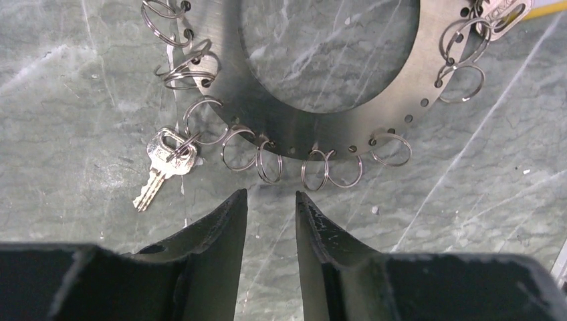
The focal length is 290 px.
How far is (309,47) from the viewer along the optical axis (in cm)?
14.1

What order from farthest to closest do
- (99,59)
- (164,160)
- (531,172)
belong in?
1. (531,172)
2. (164,160)
3. (99,59)

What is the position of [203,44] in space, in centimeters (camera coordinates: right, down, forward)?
(-3.7, -5.5, 13.5)

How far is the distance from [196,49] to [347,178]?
0.106 metres

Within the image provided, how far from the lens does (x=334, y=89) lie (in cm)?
15.0

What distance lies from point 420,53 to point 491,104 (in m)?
0.056

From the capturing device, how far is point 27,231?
164 millimetres

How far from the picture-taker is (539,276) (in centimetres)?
3.3

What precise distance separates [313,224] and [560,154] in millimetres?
183

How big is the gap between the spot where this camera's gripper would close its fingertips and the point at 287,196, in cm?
2.4

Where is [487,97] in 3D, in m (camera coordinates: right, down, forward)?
(0.114, -0.036, 0.159)

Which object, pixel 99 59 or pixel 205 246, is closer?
pixel 205 246

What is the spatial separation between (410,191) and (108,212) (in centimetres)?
18.0

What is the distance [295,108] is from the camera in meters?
0.150

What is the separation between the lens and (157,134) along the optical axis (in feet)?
0.493

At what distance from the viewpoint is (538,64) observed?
155 millimetres

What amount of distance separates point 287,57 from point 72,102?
0.108m

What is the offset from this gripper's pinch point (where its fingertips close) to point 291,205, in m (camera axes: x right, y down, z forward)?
(0.012, 0.009, 0.025)

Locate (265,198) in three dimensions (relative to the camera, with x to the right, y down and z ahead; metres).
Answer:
(-0.010, 0.022, 0.170)

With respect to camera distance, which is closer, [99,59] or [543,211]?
[99,59]

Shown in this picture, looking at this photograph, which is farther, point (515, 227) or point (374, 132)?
point (515, 227)

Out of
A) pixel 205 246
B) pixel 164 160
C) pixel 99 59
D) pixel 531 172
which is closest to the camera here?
pixel 205 246

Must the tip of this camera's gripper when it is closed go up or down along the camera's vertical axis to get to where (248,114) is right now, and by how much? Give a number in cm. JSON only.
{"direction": "up", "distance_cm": 4.2}

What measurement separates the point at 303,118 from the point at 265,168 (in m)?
0.036

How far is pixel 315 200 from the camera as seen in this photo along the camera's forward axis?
17.4cm

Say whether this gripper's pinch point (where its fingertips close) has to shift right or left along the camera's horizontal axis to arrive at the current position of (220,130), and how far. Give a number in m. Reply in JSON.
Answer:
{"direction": "left", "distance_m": 0.027}

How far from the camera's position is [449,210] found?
186 mm
